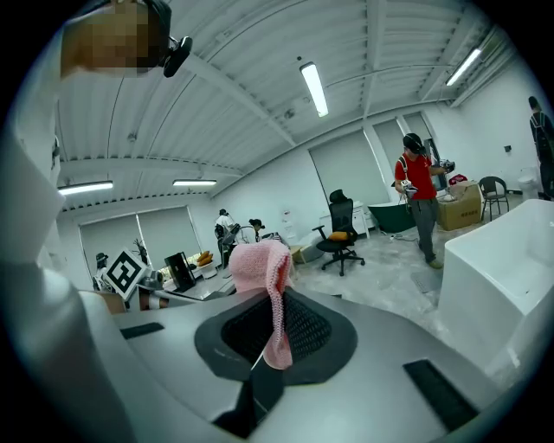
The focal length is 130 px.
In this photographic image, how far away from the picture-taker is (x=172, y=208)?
3.430 m

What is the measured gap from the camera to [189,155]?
2.153 metres

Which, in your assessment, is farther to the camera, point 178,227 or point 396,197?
point 178,227

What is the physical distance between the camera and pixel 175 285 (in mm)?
2976

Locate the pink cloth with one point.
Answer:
(265, 281)

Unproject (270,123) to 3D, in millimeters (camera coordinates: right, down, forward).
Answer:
(-165, -1725, 1967)

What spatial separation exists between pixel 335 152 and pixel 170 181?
14.026 feet

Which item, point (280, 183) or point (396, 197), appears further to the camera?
point (280, 183)

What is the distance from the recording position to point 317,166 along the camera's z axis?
324.0 centimetres

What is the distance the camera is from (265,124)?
7.063ft

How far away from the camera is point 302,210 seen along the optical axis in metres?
3.437

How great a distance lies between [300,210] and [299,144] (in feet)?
5.892

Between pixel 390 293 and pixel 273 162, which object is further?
pixel 273 162

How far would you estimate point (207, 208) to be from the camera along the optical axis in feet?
14.526

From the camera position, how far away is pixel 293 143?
2902 millimetres

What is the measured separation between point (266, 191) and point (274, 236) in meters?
1.341

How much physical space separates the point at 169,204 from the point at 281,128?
3.794 meters

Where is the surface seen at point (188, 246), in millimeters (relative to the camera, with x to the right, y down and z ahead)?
(-2949, 791, 3661)
